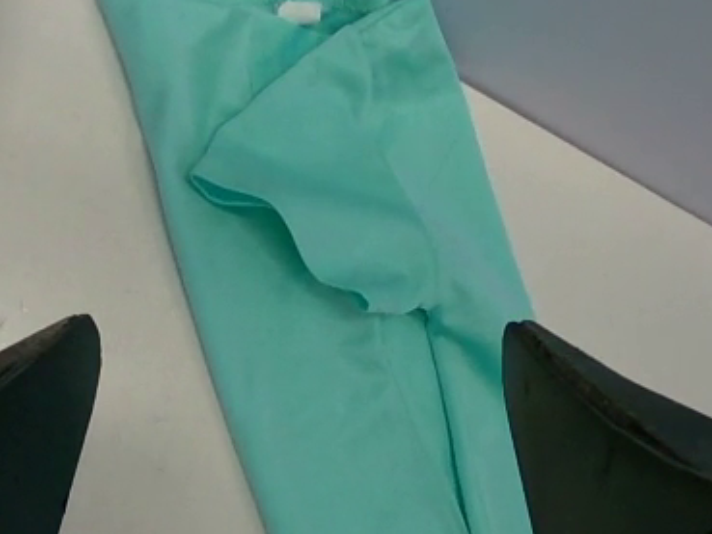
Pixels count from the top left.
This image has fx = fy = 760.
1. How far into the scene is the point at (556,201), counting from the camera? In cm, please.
The camera is 56.1 cm from the point at (556,201).
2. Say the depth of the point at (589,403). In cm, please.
10.2 cm, roughly.
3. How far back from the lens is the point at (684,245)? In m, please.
0.640 m from the camera.
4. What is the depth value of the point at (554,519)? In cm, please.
11.8 cm.
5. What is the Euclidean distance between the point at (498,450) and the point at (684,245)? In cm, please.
Roughly 27.3 cm.
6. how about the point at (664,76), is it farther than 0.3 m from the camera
yes
